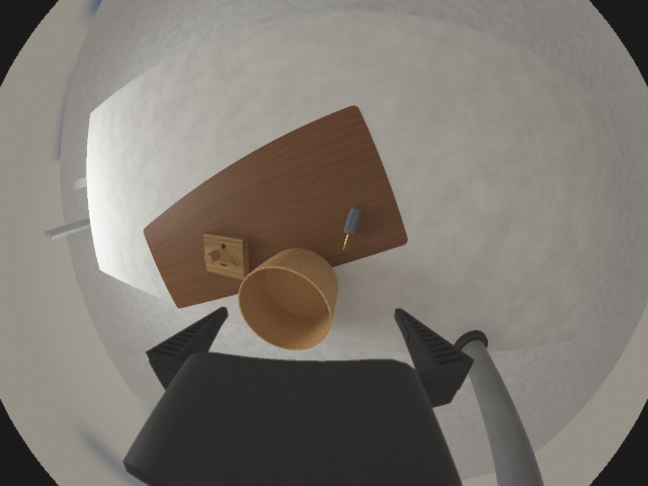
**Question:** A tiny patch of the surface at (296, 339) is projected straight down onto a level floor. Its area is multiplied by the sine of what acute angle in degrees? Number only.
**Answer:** 2

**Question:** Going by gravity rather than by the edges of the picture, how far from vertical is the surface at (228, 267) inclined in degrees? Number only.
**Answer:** 88

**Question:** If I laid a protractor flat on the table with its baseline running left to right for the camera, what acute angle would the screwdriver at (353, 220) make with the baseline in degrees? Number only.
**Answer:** 74

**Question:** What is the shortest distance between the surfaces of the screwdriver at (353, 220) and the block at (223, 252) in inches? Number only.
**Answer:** 7.9

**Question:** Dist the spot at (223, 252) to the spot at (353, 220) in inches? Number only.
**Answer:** 11.2

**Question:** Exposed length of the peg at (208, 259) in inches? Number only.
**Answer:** 1.3

